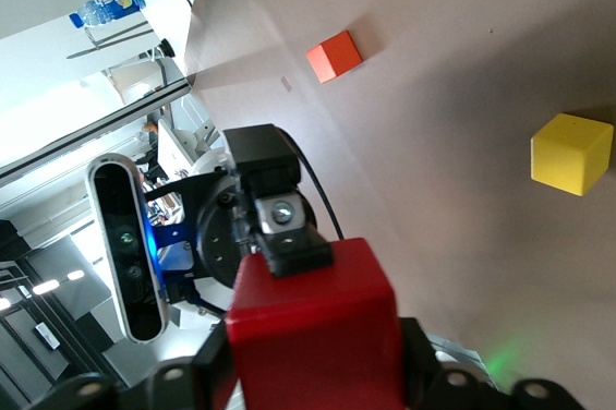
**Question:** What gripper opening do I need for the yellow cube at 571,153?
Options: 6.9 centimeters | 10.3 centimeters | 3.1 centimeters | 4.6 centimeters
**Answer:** 6.9 centimeters

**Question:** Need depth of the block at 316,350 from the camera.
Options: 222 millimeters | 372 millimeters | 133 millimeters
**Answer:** 133 millimeters

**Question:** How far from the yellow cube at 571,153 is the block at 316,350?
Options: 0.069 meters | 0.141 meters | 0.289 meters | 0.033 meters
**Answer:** 0.289 meters

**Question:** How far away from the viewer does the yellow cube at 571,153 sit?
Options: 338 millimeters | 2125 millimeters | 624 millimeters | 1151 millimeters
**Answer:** 338 millimeters

